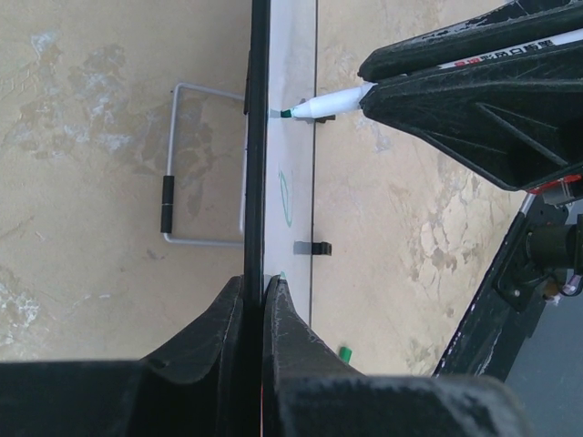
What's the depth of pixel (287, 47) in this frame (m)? 0.159 meters
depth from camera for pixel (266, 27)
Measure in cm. 12.4 centimeters
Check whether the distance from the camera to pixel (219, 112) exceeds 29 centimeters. yes
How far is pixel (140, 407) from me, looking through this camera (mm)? 36 millimeters
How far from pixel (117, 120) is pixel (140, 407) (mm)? 362 millimeters
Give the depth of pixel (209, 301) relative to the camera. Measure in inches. 15.0 inches
